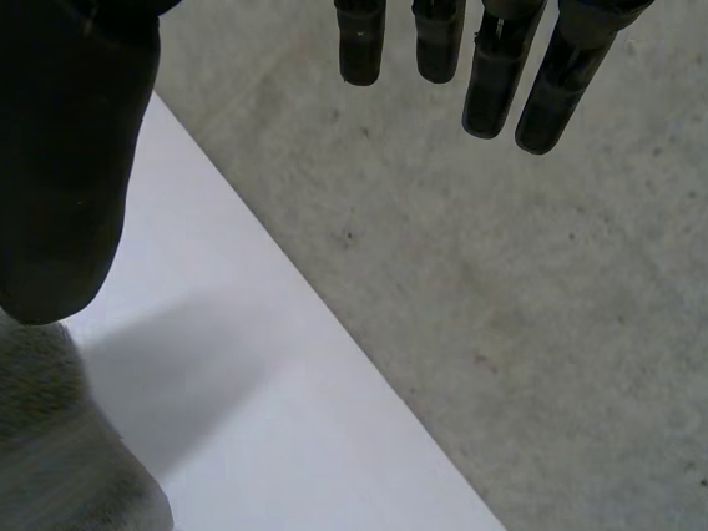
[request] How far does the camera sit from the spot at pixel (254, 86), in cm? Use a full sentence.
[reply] From the lens, the spot at pixel (254, 86) is about 56.0 cm away.
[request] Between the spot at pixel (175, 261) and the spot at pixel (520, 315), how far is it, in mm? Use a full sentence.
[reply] Taking depth into account, the spot at pixel (520, 315) and the spot at pixel (175, 261) are 354 mm apart.
